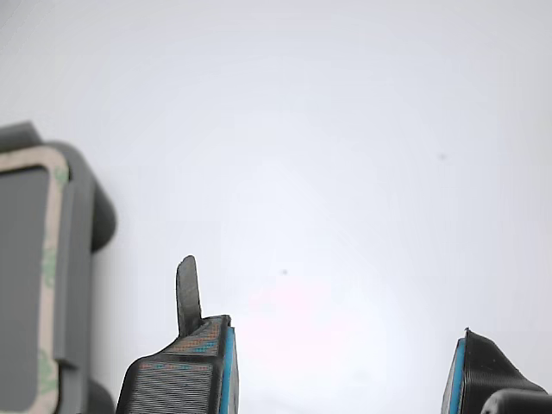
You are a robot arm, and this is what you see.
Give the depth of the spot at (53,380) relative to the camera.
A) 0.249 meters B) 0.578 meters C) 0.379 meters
A)
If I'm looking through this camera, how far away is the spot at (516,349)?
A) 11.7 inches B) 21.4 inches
A)
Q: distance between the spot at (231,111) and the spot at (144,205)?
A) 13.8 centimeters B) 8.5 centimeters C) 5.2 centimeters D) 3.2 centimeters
B)
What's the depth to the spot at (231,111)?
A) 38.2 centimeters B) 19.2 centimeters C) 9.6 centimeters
A)
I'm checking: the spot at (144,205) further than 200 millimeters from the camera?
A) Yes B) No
A)
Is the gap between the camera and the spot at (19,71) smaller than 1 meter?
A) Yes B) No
A)
